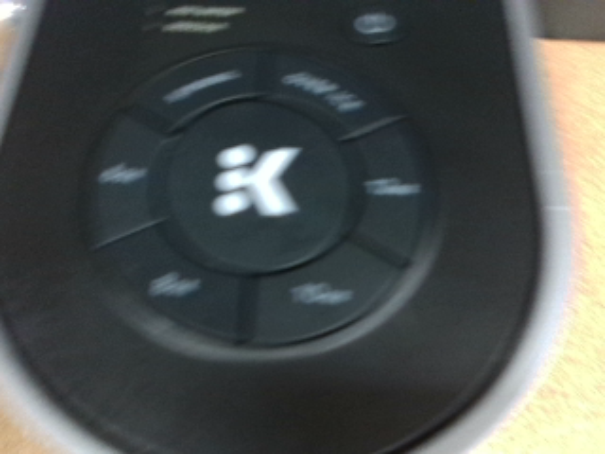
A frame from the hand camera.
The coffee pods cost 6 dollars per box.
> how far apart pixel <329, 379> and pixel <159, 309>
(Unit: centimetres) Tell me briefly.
About 3.2 centimetres.
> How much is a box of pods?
A box of pods costs 6 dollars.
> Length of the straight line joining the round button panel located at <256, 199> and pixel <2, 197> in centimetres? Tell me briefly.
Estimated: 4.9 centimetres.
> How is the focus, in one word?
Blurry
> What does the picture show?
A blurry close-up of a black device with a ring of buttons around a round center bearing a white K-like logo, on a light wood-toned surface.
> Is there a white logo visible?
Yes, there is.
